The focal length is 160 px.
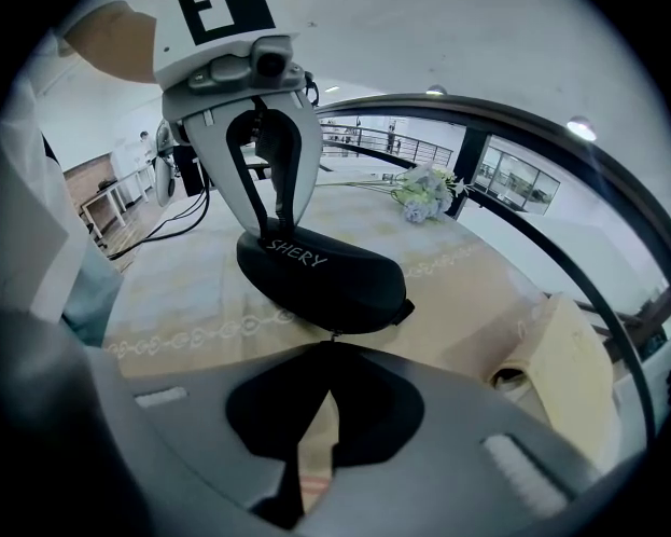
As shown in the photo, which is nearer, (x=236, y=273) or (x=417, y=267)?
(x=236, y=273)

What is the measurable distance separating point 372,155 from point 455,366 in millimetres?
752

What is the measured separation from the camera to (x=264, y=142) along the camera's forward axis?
0.368 ft

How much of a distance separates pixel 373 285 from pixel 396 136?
596.5cm

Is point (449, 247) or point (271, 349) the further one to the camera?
point (449, 247)

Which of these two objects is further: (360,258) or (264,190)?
(264,190)

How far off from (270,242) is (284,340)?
76 mm

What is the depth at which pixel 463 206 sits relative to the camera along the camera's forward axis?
1.198ft

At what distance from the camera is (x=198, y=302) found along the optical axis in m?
0.130

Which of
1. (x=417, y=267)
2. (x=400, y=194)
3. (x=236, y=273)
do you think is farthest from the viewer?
(x=400, y=194)

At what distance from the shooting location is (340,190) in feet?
1.155

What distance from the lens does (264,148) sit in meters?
0.117

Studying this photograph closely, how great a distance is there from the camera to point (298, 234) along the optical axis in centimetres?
12.2

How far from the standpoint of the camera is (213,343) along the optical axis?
107 millimetres

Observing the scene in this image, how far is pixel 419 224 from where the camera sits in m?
0.261

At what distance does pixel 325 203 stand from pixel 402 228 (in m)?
0.148

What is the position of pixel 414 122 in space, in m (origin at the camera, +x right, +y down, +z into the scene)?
(2.399, -4.407, 3.604)

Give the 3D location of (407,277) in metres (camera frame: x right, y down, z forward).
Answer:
(0.080, 0.010, 0.172)

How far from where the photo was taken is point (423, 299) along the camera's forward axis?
0.502ft

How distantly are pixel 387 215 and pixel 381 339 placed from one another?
0.224 metres

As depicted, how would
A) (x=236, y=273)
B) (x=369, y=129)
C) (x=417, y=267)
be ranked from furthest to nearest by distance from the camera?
(x=369, y=129)
(x=417, y=267)
(x=236, y=273)

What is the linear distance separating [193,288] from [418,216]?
326 mm

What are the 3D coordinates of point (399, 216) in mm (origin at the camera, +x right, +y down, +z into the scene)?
(116, -95, 277)
